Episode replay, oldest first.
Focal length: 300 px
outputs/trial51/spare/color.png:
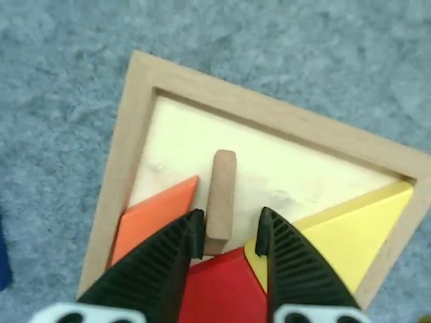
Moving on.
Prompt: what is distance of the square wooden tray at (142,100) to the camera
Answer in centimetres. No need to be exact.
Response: Around 11 cm.

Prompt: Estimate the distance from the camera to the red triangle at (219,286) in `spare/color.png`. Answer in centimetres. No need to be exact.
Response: Around 13 cm.

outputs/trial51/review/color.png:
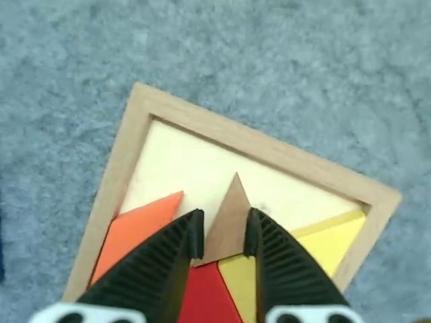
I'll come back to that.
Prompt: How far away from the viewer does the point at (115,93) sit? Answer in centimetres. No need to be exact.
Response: Around 13 cm.

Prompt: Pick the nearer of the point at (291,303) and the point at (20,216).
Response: The point at (291,303).

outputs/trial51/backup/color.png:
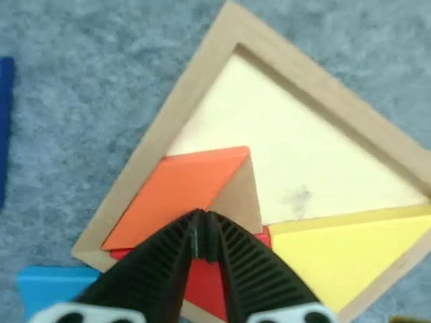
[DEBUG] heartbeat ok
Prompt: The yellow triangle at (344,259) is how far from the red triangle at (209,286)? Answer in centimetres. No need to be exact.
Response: Around 6 cm.

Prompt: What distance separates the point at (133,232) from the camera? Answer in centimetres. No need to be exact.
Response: Around 12 cm.

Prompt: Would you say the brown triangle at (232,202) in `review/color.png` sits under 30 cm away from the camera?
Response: Yep.

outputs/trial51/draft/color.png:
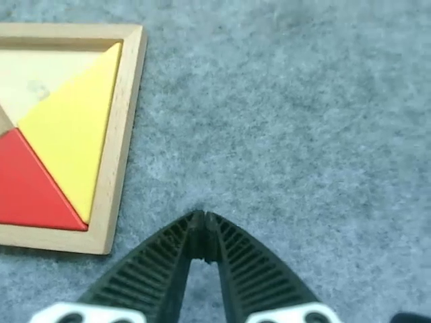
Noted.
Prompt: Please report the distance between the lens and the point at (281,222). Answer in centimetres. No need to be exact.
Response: Around 14 cm.

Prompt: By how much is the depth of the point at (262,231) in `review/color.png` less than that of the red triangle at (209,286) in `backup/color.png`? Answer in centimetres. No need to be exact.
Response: 2 cm.

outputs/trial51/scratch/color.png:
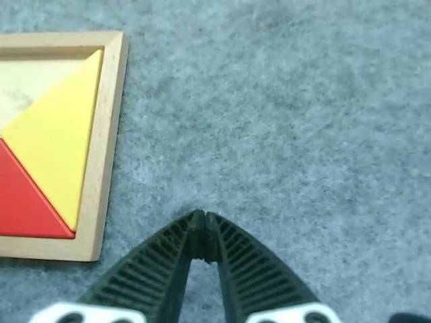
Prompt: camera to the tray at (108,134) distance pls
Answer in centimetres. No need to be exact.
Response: Around 15 cm.

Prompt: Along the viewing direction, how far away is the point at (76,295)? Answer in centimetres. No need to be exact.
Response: Around 14 cm.

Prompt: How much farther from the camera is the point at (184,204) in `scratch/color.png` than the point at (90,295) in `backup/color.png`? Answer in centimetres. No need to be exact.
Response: 7 cm.

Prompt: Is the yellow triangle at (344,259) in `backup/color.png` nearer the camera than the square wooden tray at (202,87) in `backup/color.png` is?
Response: Nope.

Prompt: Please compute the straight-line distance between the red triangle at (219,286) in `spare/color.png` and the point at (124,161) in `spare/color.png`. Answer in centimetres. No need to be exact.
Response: Around 7 cm.

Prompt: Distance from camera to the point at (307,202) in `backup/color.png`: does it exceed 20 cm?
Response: Nope.

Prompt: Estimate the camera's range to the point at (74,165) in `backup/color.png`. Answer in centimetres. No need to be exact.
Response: Around 12 cm.

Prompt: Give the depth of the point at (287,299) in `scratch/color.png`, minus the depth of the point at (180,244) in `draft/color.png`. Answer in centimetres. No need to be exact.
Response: -2 cm.

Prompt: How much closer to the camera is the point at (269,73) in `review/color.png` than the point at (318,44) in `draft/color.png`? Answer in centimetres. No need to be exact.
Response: 3 cm.

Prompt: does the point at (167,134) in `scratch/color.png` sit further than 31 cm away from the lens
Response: Nope.

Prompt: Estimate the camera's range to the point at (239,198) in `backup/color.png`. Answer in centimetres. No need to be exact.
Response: Around 12 cm.

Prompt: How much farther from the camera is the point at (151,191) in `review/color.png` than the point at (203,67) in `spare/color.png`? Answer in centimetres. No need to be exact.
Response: 3 cm.

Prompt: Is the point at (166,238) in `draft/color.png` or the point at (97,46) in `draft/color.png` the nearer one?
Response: The point at (166,238) in `draft/color.png`.

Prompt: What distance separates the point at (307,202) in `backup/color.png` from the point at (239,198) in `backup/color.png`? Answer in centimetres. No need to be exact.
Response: Around 3 cm.

